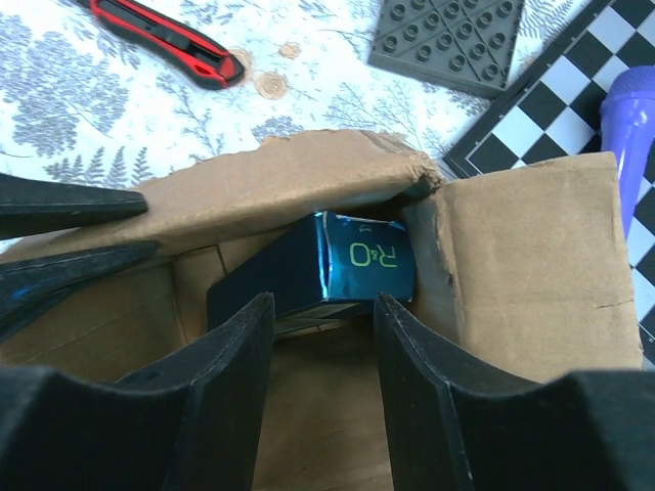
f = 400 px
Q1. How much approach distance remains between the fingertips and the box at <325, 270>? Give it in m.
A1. about 0.019 metres

